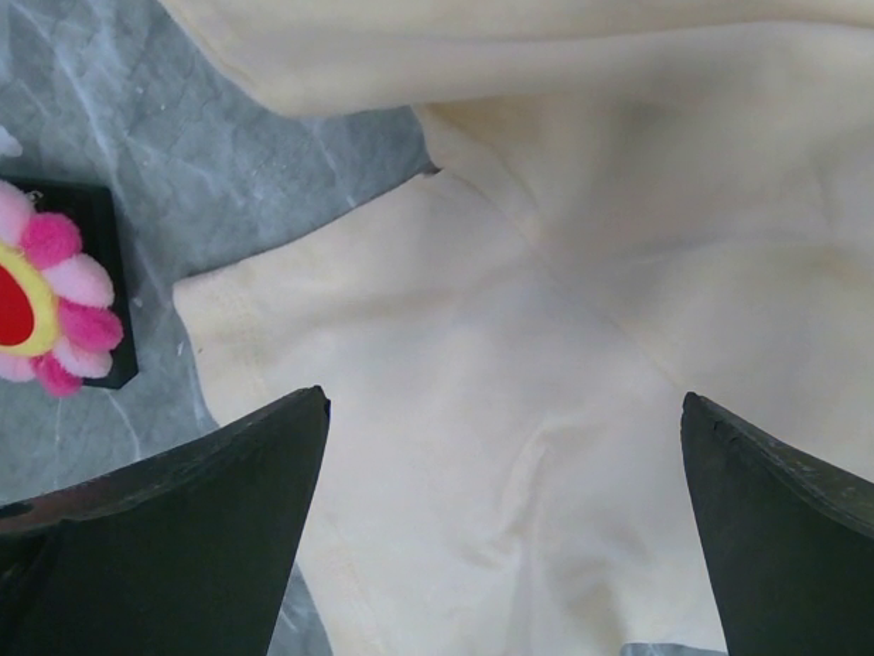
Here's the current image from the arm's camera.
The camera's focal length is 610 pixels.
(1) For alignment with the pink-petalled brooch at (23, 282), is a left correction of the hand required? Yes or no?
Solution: yes
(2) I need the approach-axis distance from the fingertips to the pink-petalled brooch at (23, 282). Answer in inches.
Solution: 1.7 in along the approach axis.
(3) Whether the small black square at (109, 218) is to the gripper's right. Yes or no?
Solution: no
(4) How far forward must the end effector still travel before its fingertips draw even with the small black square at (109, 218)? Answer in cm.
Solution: Close to 7.1 cm.
